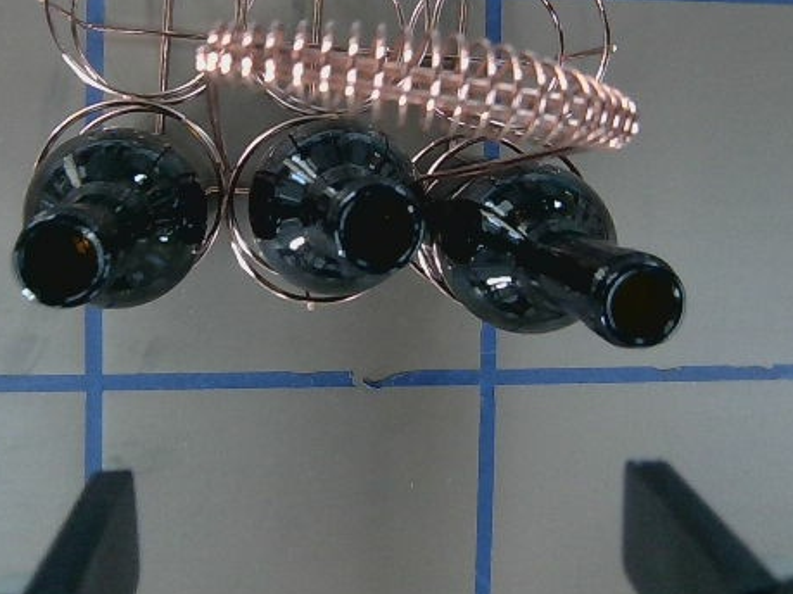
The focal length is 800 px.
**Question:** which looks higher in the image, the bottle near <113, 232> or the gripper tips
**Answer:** The bottle near <113, 232> is higher in the image.

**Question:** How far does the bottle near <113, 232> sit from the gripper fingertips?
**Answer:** About 10.4 centimetres straight-line.

